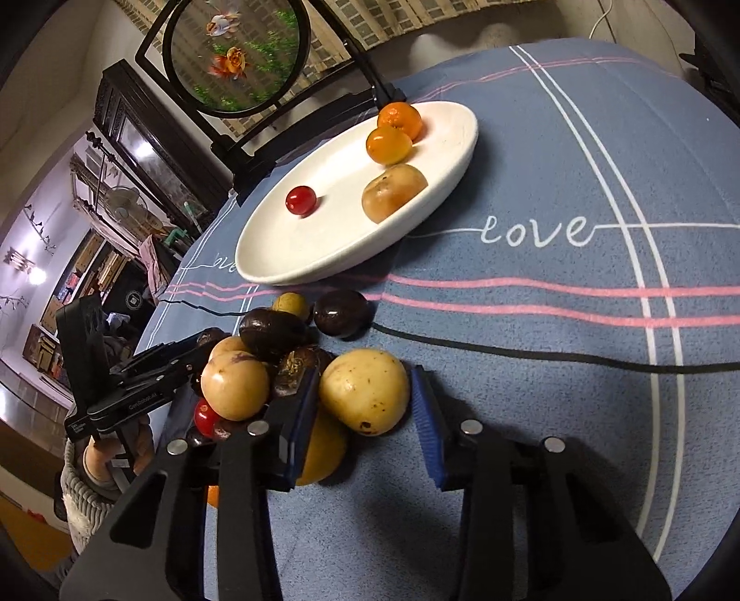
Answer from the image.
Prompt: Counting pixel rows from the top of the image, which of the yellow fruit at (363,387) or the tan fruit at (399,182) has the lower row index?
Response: the tan fruit

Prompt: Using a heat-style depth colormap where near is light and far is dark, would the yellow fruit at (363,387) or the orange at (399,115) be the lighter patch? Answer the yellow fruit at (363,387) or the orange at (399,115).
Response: the yellow fruit

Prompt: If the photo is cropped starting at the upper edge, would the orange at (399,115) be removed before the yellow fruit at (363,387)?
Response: yes

